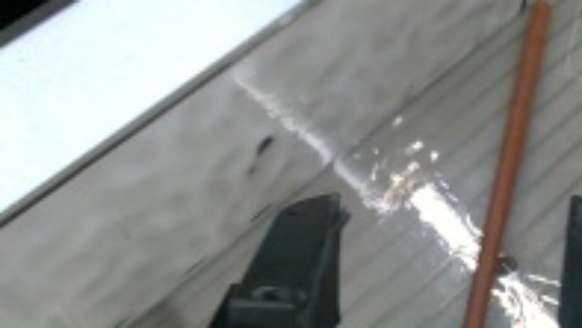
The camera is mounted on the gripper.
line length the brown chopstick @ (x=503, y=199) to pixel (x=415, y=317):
5.1 cm
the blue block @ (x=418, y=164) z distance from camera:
not in this picture
